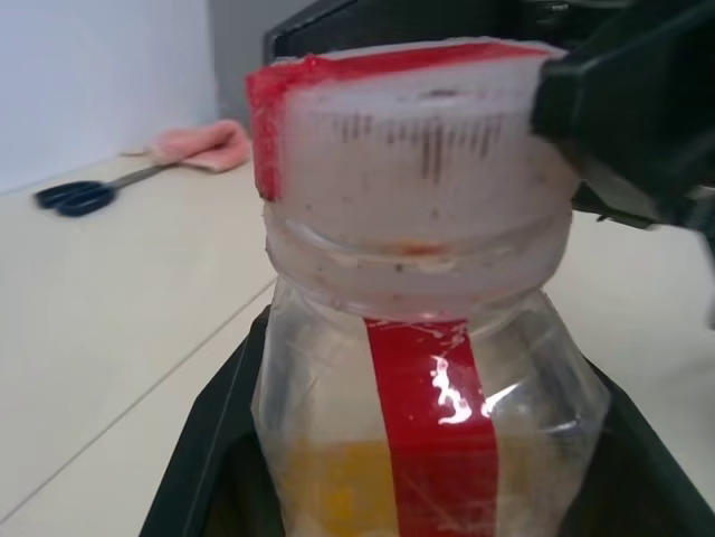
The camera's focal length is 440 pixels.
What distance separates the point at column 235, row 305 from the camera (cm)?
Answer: Roughly 37.3 centimeters from the viewpoint.
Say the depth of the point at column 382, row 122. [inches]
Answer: Somewhere near 2.5 inches.
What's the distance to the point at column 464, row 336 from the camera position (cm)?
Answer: It's roughly 6.1 centimeters from the lens.
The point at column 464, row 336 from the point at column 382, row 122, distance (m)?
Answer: My estimate is 0.032 meters.
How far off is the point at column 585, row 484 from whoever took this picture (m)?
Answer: Estimated at 0.063 meters.
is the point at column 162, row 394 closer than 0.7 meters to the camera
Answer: Yes.
